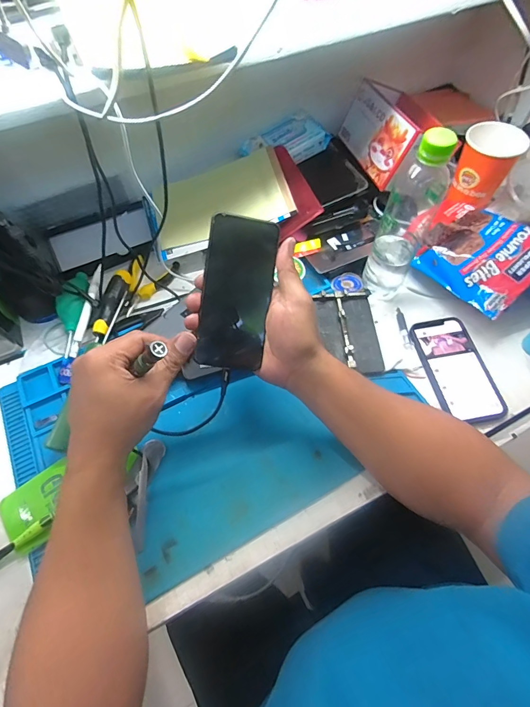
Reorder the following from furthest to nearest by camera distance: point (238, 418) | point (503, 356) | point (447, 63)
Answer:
point (447, 63) → point (503, 356) → point (238, 418)

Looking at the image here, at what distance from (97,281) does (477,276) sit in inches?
20.82

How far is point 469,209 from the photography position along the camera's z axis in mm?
562

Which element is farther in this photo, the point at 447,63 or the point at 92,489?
the point at 447,63

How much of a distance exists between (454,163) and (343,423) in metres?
0.539

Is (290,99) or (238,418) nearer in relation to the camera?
(238,418)

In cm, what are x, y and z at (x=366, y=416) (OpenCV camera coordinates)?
(10.2, 6.3, 36.4)

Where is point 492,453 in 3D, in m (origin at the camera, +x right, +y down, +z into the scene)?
(0.229, 0.101, 0.366)

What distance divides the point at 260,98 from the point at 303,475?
25.37 inches

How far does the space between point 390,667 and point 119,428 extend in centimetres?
31.1

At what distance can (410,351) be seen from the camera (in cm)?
50.3

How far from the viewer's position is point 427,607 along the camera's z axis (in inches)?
14.13

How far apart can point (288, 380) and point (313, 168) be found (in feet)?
1.533

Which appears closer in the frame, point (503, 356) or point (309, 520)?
point (309, 520)

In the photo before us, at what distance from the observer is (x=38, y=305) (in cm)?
51.0

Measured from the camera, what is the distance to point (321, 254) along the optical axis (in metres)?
0.564

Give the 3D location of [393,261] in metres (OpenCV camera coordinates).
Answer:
(0.188, -0.134, 0.531)

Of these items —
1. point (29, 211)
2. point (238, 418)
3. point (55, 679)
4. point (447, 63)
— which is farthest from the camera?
point (447, 63)

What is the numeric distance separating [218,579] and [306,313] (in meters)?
0.290

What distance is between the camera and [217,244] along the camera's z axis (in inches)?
14.62

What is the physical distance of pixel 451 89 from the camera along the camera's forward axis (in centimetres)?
77.4

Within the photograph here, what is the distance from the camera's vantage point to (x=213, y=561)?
38.6cm

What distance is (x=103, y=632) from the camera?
0.303 m
